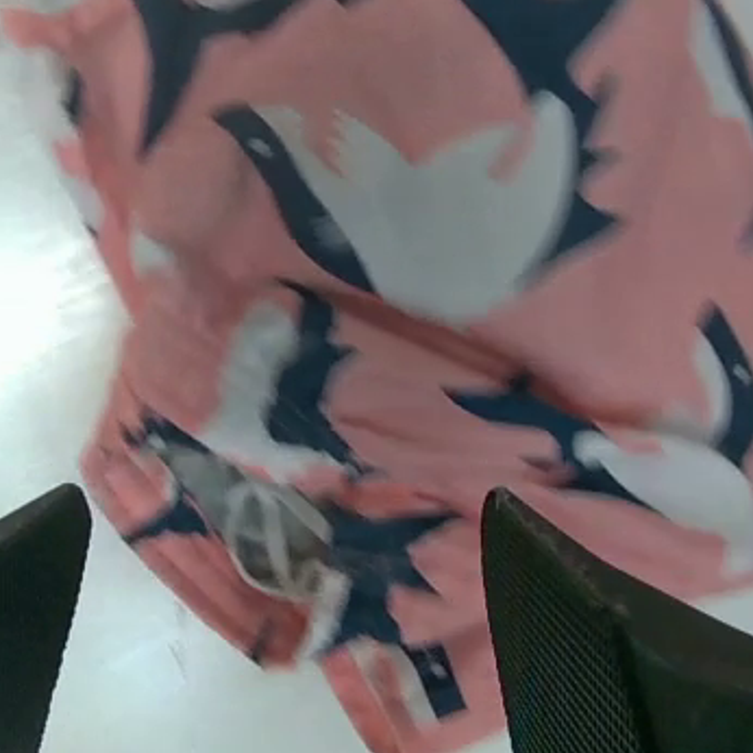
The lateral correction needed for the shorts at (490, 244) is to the right.
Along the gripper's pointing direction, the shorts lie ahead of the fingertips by 111 millimetres.
